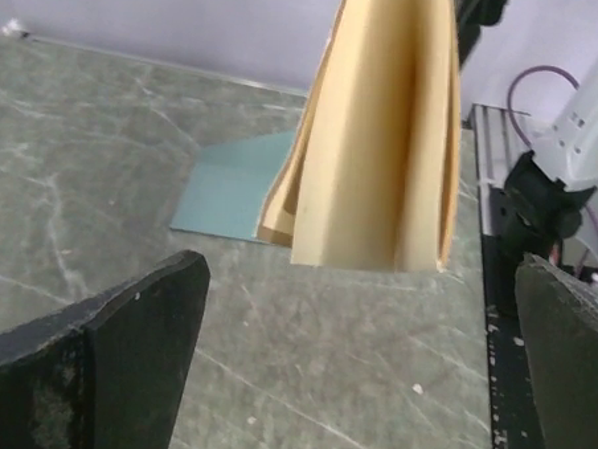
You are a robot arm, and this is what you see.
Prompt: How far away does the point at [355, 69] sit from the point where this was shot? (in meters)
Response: Approximately 0.101m

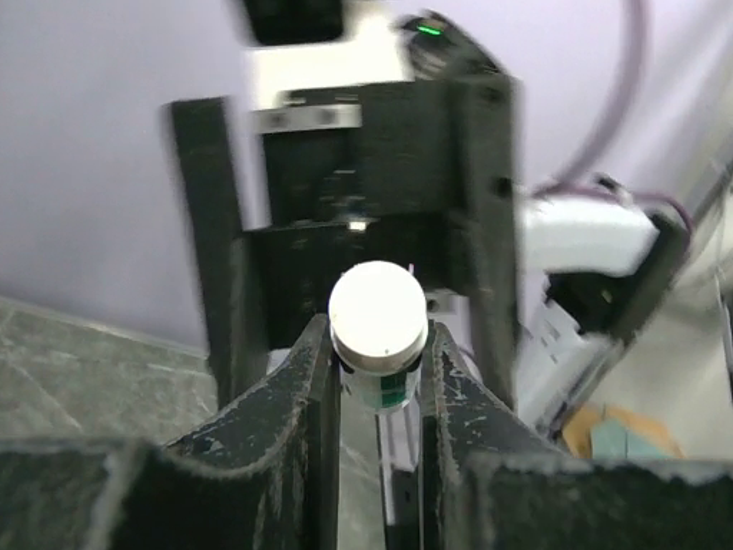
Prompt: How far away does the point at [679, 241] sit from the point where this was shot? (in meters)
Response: Approximately 0.482m

